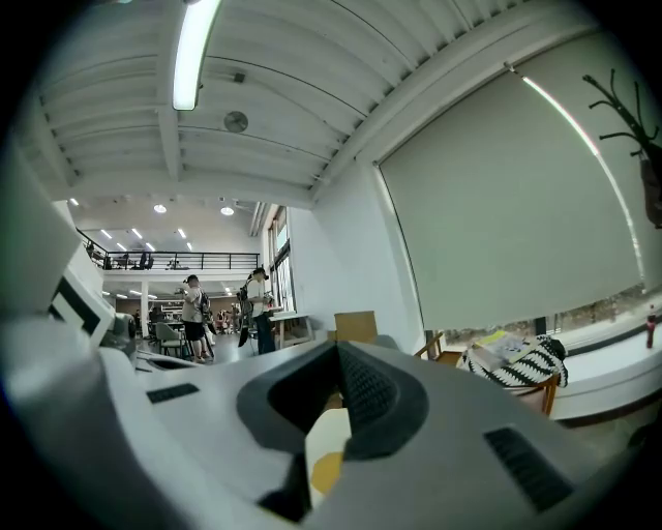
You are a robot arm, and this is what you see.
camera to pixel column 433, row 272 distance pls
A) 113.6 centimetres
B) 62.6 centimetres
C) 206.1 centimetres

A) 113.6 centimetres

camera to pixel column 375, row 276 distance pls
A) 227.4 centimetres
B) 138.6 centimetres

B) 138.6 centimetres

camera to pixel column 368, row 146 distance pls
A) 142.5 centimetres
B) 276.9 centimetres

A) 142.5 centimetres

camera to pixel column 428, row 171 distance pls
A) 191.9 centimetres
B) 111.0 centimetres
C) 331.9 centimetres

B) 111.0 centimetres

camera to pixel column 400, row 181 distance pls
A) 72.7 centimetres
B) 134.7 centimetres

B) 134.7 centimetres

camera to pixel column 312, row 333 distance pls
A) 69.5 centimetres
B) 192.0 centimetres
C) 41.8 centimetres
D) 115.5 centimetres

B) 192.0 centimetres

